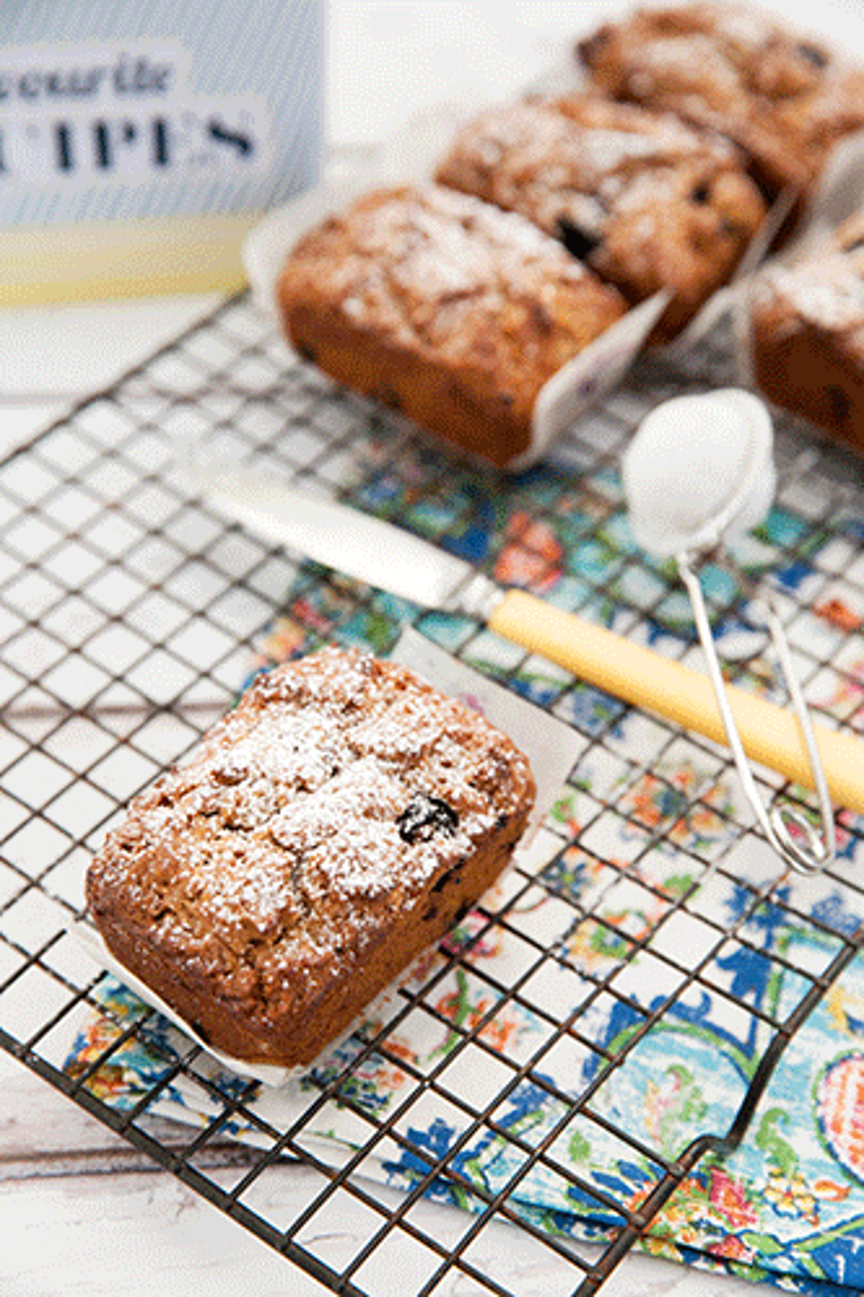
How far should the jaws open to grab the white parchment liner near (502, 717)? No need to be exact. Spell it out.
forty-nine millimetres
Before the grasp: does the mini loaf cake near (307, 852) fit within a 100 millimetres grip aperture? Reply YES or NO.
YES
